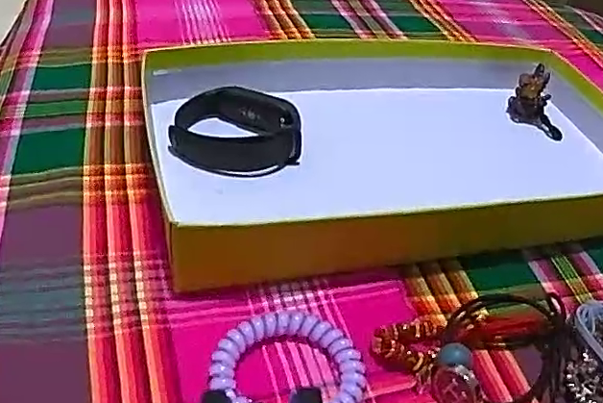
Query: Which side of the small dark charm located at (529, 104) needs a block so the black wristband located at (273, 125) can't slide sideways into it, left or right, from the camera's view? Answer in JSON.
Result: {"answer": "left"}
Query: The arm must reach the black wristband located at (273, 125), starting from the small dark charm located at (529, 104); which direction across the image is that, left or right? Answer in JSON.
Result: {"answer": "left"}
